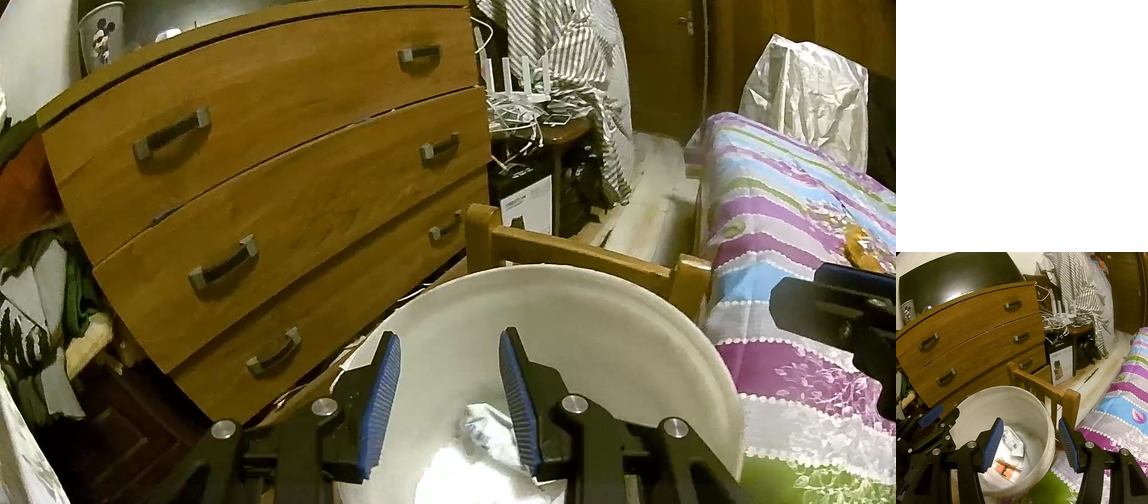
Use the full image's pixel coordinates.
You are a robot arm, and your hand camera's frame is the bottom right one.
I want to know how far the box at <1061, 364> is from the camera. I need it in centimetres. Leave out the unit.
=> 91.4
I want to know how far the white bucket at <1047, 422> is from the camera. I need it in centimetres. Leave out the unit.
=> 20.3
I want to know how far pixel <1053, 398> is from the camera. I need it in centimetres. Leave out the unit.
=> 28.0
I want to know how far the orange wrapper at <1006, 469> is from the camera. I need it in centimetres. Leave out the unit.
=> 28.4
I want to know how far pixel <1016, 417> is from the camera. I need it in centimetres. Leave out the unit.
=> 34.3
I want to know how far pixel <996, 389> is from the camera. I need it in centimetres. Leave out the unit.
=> 30.5
